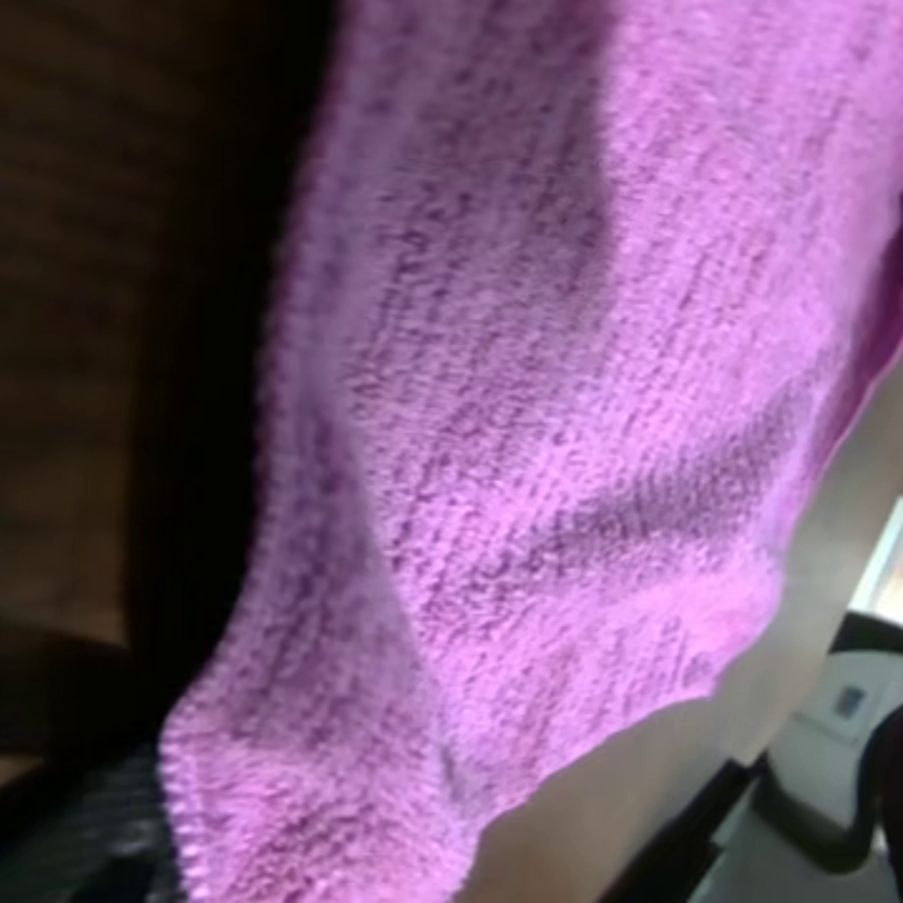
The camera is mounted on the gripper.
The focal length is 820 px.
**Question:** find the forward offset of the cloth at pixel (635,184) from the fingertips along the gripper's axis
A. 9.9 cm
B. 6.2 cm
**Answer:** B

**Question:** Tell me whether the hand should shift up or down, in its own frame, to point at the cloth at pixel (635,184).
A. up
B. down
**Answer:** A

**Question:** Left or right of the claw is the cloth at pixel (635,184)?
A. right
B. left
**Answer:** A

